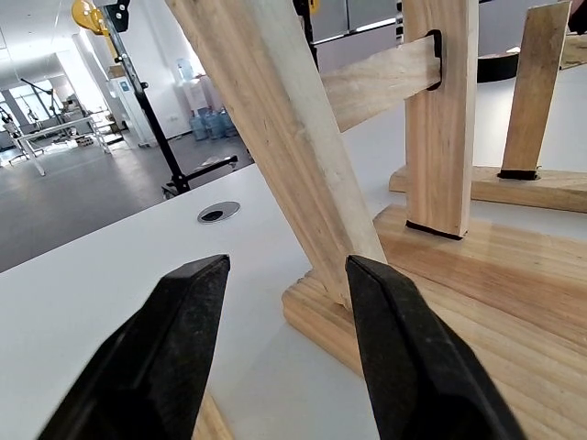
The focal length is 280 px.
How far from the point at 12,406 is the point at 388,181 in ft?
1.318

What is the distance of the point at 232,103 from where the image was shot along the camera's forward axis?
0.362ft

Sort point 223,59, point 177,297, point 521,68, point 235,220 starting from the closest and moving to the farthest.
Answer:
1. point 177,297
2. point 223,59
3. point 521,68
4. point 235,220

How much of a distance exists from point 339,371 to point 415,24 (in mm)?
208

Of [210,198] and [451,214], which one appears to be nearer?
[451,214]

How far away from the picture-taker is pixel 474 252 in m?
0.192

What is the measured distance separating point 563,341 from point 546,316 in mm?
15

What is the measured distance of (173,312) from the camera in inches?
2.46

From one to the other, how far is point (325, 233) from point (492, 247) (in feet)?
0.455

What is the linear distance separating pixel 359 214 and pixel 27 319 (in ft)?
1.071

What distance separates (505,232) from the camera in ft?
0.668

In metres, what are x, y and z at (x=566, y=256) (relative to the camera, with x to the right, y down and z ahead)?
(0.173, 0.011, 0.175)

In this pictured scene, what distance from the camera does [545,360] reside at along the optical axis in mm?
128

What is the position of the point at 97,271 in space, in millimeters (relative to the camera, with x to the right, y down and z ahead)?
(-218, 36, 310)

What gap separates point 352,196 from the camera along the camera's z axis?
124 millimetres

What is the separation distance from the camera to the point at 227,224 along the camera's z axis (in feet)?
1.134

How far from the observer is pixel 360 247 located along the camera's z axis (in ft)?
0.442

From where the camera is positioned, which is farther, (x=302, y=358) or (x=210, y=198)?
(x=210, y=198)

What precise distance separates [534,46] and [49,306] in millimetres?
486

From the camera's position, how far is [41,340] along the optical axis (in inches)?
9.21

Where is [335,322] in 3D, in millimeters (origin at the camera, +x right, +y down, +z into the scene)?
(23, 46, 155)

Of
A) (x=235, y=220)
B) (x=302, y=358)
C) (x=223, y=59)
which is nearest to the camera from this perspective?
(x=223, y=59)

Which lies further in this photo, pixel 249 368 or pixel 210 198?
pixel 210 198
